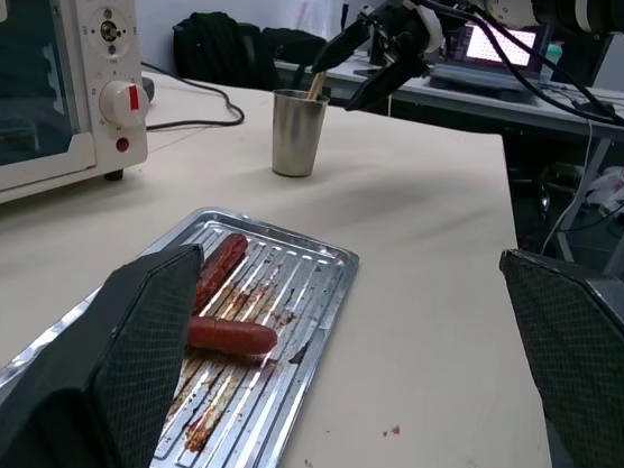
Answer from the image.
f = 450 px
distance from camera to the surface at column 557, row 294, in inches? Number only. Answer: 3.1
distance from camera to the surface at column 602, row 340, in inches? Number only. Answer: 2.6
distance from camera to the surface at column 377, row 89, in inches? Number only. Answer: 17.4
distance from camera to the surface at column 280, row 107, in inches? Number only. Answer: 18.5
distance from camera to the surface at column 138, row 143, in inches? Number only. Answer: 16.6
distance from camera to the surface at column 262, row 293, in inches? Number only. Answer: 11.8
